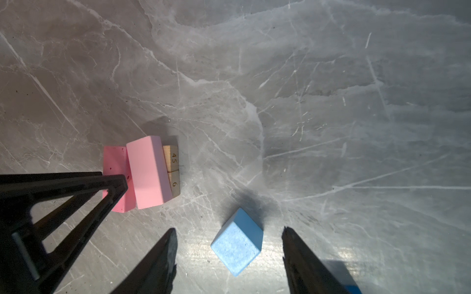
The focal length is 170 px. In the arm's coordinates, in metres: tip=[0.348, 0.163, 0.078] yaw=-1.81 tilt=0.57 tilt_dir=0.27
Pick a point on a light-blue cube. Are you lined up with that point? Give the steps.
Light-blue cube: at (236, 245)
Where the gripper would land: (248, 201)
Offset right in the image ≈ -0.005 m
Offset up in the image ≈ -0.024 m
Image right, in the arm's axes = (cos(yaw), sin(yaw)) = (cos(-1.81), sin(-1.81)) = (-0.237, -0.972)
Image up, in the arm's axes = (-sin(yaw), cos(yaw)) = (0.972, -0.237)
Move = offset right × image right + offset up × image up = -0.005 × (-0.237, -0.972) + (-0.024) × (0.972, -0.237) = (-0.022, 0.011) m
Target = tip + move = (0.348, 0.163) + (-0.022, 0.011) = (0.326, 0.174) m
Length of the move = √((-0.022)² + 0.011²) = 0.025 m
Lined up (within 0.02 m)? 0.025 ≥ 0.02, so no
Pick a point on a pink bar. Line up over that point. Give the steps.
Pink bar: at (152, 189)
Where the gripper would land: (248, 201)
Offset right in the image ≈ -0.082 m
Offset up in the image ≈ 0.013 m
Image right, in the arm's axes = (cos(yaw), sin(yaw)) = (cos(-1.81), sin(-1.81)) = (-0.237, -0.972)
Image up, in the arm's axes = (-sin(yaw), cos(yaw)) = (0.972, -0.237)
Move = offset right × image right + offset up × image up = -0.082 × (-0.237, -0.972) + 0.013 × (0.972, -0.237) = (0.032, 0.077) m
Target = tip + move = (0.348, 0.163) + (0.032, 0.077) = (0.380, 0.240) m
Length of the move = √(0.032² + 0.077²) = 0.083 m
Lined up before the move (within 0.02 m)? 0.083 ≥ 0.02, so no
